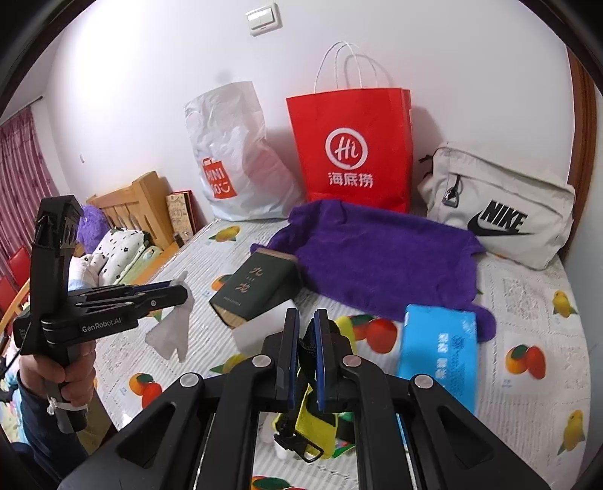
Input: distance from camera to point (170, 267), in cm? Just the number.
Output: 47.5
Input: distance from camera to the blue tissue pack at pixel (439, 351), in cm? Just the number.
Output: 18.8
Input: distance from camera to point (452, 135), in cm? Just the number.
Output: 39.4
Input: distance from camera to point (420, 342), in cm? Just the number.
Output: 20.3
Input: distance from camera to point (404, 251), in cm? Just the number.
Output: 38.8
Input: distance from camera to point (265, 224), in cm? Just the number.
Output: 54.4
